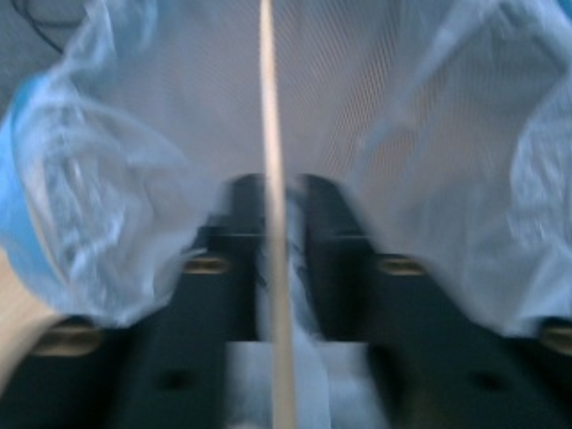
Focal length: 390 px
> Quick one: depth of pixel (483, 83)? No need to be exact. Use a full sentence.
The depth of pixel (483, 83) is 220 millimetres.
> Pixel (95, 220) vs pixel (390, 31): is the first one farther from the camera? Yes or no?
No.
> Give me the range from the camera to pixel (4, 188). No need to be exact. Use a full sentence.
Seen from the camera, pixel (4, 188) lies at a depth of 129 millimetres.
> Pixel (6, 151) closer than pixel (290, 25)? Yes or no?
Yes.
